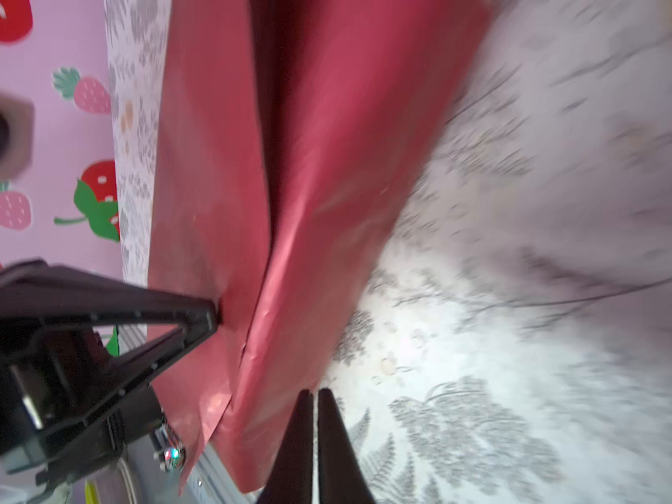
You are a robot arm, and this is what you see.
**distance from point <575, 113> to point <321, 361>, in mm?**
156mm

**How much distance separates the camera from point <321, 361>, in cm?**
16.9cm

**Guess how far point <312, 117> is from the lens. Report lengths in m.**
0.086m

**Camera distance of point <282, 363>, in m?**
0.137m

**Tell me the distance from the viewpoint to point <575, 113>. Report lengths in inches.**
4.2in

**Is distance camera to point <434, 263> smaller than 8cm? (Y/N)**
N

